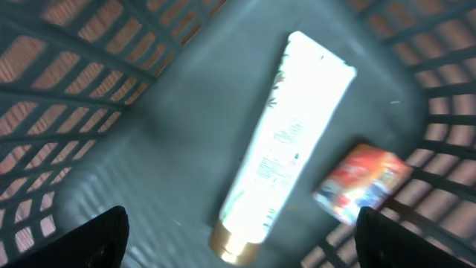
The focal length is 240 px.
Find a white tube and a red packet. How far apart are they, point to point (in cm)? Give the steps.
White tube: pixel (286, 141), depth ≈ 20.6 cm
Red packet: pixel (364, 182), depth ≈ 20.3 cm
Gap across the image ≈ 7.4 cm
Depth gap = 20.6 - 20.3 = 0.3 cm
Distance = sqrt(gap across the image^2 + depth gap^2) = sqrt(7.4^2 + 0.3^2) = 7.4 cm
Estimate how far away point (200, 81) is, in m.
0.238
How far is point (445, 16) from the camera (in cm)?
16.3
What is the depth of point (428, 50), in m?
0.191
